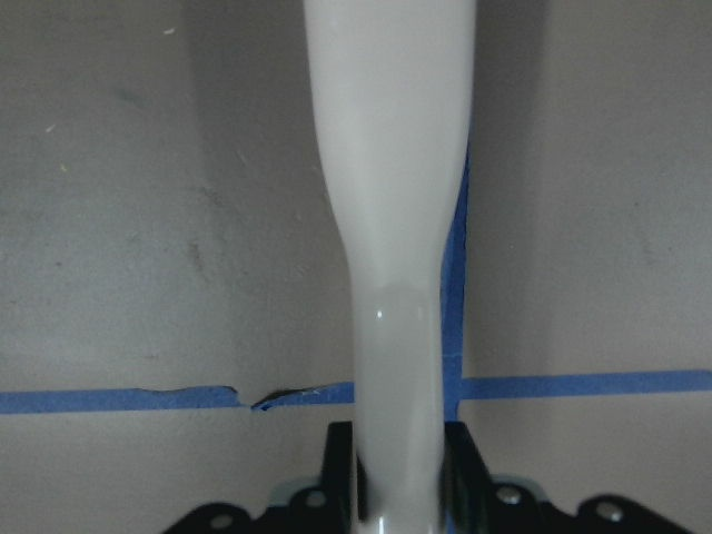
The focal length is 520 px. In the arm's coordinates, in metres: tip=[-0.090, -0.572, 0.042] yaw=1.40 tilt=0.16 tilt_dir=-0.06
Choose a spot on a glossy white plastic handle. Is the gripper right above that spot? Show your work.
Glossy white plastic handle: pixel (389, 60)
Where the gripper would land: (396, 454)
Error right in the picture ≈ -0.002 m
Error up in the picture ≈ 0.112 m
Picture right, in the arm's axes = (cos(yaw), sin(yaw)) = (cos(1.40), sin(1.40)) = (0.170, 0.985)
Picture up, in the arm's axes = (-sin(yaw), cos(yaw)) = (-0.985, 0.170)
Move = error right * picture right + error up * picture up = -0.002 * (0.170, 0.985) + 0.112 * (-0.985, 0.170) = (-0.111, 0.017) m
Goal = tip + move = (-0.090, -0.572) + (-0.111, 0.017) = (-0.201, -0.555) m
Distance to move = sqrt((-0.111)^2 + 0.017^2) = 0.112 m
Lined up (within 0.02 m)? 0.112 >= 0.02, so no
